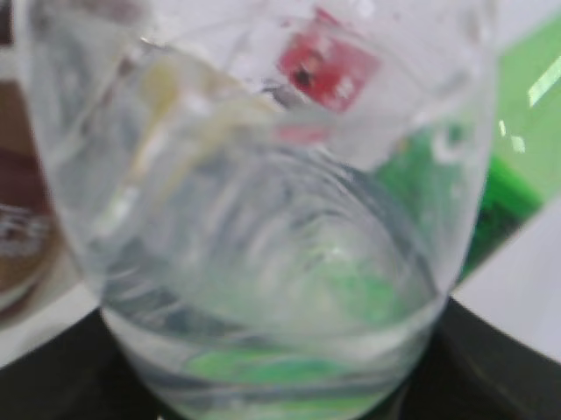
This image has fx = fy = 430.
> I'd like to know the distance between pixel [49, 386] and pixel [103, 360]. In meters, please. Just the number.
0.01
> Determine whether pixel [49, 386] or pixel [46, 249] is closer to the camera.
pixel [49, 386]
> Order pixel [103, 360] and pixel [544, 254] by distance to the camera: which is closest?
pixel [103, 360]
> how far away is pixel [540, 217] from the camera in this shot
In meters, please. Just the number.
0.29
